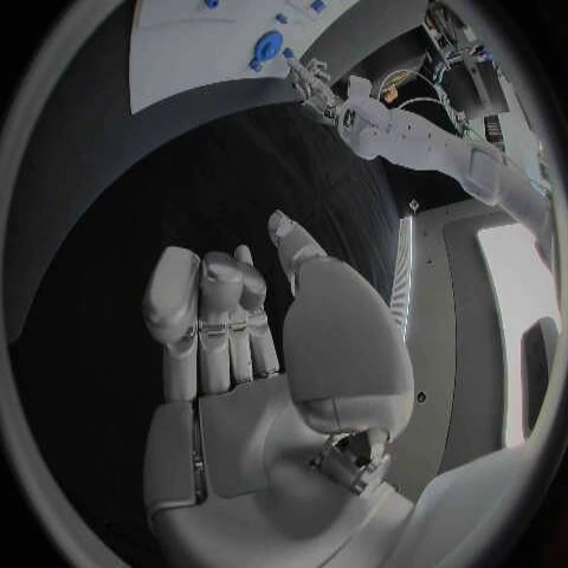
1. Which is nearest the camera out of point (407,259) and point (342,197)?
Point (342,197)
